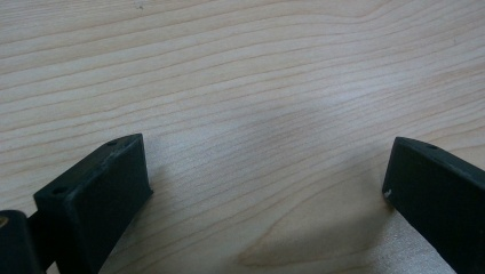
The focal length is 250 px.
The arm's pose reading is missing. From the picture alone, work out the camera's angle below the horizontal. 65°
